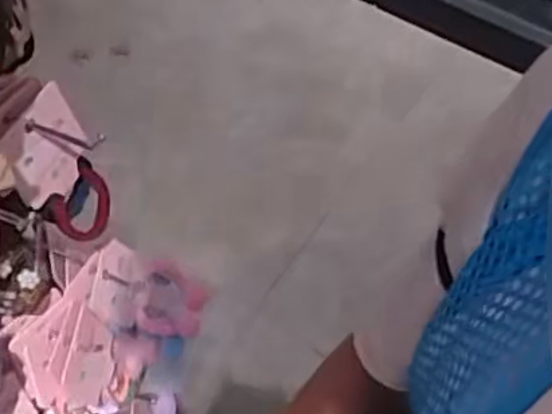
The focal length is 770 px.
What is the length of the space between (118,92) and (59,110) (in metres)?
1.754

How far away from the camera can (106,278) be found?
0.523 metres

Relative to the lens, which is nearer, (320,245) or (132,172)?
(320,245)

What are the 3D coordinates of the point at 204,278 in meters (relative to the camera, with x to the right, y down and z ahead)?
(-0.175, 0.176, 1.872)

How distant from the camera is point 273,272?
192.3 centimetres

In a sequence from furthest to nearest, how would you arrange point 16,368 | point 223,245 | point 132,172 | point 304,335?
point 132,172 > point 223,245 > point 304,335 > point 16,368

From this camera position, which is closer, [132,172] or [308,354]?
[308,354]

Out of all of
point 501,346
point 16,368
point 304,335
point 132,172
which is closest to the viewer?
point 501,346

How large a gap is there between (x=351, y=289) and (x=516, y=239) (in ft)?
4.551

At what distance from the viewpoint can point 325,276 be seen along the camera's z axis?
1674mm

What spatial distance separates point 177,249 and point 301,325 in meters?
0.384

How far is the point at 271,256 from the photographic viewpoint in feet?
6.285

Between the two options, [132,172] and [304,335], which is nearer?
[304,335]

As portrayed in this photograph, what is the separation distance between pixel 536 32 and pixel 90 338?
1909 mm

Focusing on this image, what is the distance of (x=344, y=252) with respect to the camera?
5.562 feet

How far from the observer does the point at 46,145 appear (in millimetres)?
423

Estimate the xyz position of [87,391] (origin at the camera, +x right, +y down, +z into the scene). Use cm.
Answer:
(-12.8, 12.6, 51.9)

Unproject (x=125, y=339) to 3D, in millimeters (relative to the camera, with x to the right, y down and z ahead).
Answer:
(-109, 96, 554)

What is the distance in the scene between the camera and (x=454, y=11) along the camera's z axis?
2.209 meters

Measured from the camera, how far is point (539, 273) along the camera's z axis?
1.005 feet

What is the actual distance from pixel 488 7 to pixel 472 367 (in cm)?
201.6

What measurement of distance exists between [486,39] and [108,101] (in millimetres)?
1080

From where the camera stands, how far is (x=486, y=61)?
7.286ft
